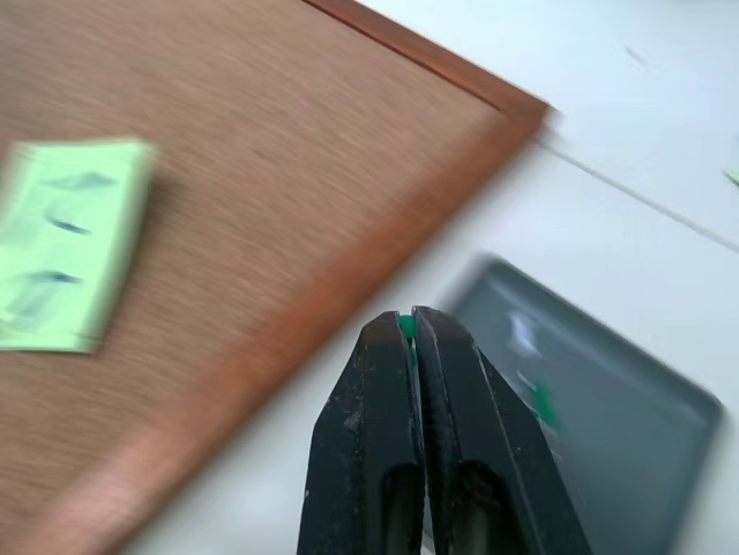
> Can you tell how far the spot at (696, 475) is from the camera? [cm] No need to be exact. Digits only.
14
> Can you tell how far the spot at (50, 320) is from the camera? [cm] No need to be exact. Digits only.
14
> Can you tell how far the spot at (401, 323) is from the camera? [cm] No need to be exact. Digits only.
9
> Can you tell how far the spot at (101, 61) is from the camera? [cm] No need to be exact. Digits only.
20
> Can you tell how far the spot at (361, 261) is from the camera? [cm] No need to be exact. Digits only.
16
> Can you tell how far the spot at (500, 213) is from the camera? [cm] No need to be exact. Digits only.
19
